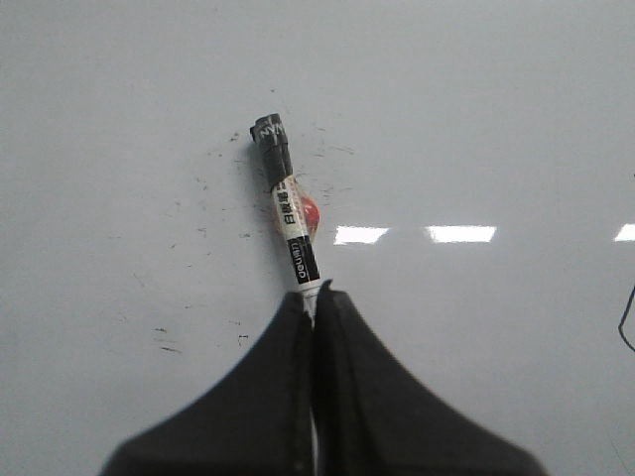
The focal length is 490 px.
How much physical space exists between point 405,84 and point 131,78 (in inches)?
7.35

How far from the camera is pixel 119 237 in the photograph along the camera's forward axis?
1.050ft

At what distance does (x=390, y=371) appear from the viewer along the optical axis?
0.274ft

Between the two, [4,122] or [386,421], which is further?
[4,122]

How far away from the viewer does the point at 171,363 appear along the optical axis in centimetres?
31.2

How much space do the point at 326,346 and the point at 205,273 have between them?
0.757 ft

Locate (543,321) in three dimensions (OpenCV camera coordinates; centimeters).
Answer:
(14.8, 7.0, 32.3)

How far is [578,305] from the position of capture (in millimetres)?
325

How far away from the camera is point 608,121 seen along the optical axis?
34.0 cm

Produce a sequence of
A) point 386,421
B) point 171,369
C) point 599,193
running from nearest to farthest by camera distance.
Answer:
point 386,421 → point 171,369 → point 599,193

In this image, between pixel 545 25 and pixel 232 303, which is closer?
pixel 232 303

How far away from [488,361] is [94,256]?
0.871 ft

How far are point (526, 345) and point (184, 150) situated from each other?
0.261m

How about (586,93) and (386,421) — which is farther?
(586,93)

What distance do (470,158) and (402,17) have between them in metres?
0.109

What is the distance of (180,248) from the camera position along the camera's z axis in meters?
0.321

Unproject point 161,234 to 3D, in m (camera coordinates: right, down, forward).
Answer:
(-0.103, 0.012, 0.321)

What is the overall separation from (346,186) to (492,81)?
4.93 inches

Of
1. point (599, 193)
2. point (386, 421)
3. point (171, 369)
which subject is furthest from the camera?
point (599, 193)

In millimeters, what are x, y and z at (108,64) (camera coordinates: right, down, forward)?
(-142, -102, 332)

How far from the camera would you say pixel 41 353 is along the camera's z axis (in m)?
0.310

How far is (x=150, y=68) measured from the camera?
0.333m

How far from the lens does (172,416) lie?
0.217ft
